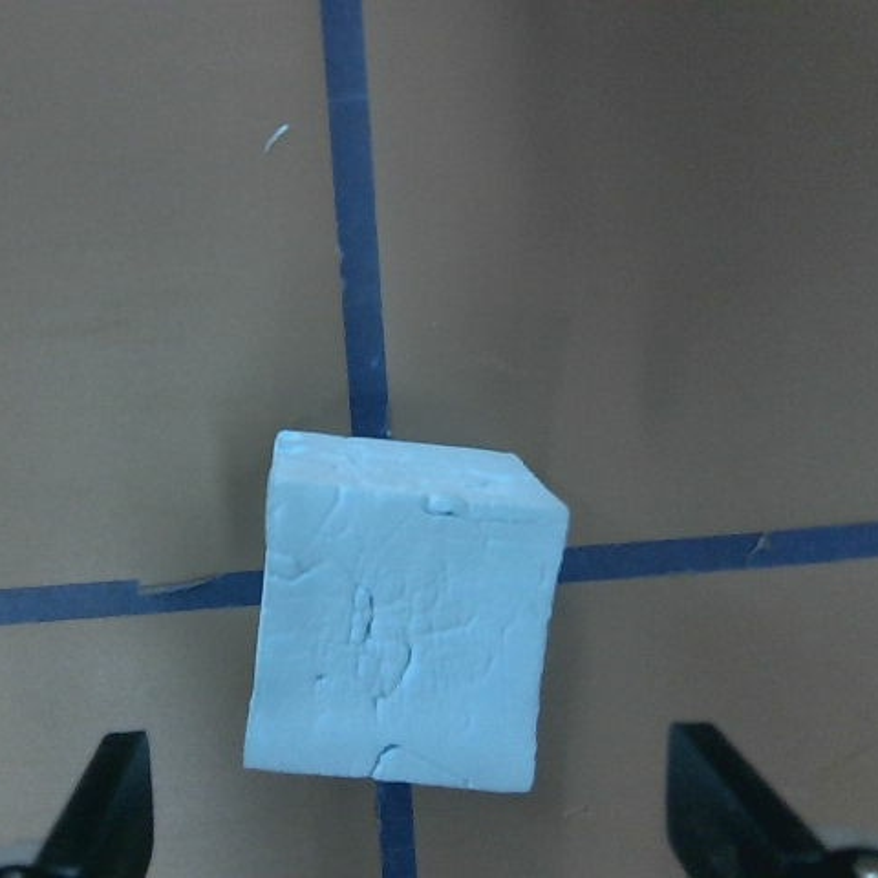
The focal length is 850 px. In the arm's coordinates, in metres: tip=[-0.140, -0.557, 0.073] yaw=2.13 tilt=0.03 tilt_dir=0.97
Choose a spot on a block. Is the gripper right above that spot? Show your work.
Block: at (412, 566)
Going straight down, the gripper lands at: (400, 726)
Gap right in the picture ≈ 0.002 m
Gap up in the picture ≈ 0.033 m
Picture right, in the arm's axes = (cos(yaw), sin(yaw)) = (cos(2.13), sin(2.13)) = (-0.531, 0.848)
Picture up, in the arm's axes = (-sin(yaw), cos(yaw)) = (-0.848, -0.531)
Move = gap right × picture right + gap up × picture up = 0.002 × (-0.531, 0.848) + 0.033 × (-0.848, -0.531) = (-0.029, -0.016) m
Goal = tip + move = (-0.140, -0.557) + (-0.029, -0.016) = (-0.169, -0.573) m
Length of the move = √((-0.029)² + (-0.016)²) = 0.033 m
Lined up (within 0.02 m)? 0.033 ≥ 0.02, so no
